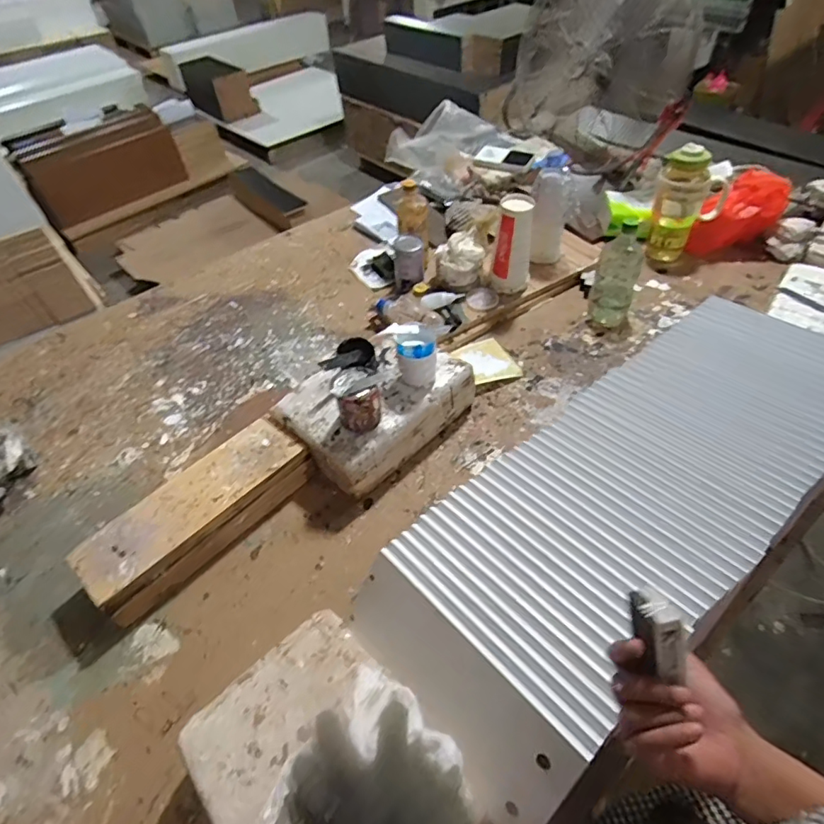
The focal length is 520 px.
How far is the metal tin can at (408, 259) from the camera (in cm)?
109.6
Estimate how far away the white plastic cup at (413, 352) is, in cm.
81.2
